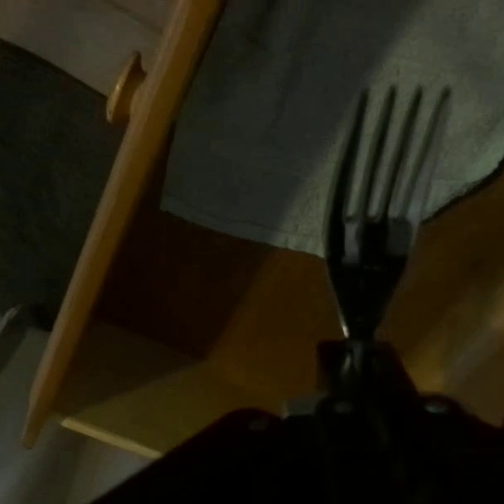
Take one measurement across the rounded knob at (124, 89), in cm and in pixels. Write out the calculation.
True size ≈ 4.4 cm
Opposite edges: (112, 123), (139, 53)
Size in pixels = √((139 − 112)² + (123 − 53)²) = 75 px
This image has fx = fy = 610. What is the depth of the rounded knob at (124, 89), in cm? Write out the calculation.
Depth = focal length × true size / size in pixels = 610 × 4.4 / 75 = 35.8 cm
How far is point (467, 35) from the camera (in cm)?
39.2
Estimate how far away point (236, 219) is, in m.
0.490
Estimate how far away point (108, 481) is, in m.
1.167
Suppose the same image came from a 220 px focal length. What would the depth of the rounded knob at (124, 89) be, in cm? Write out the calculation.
Depth = focal length × true size / size in pixels = 220 × 4.4 / 75 = 12.9 cm
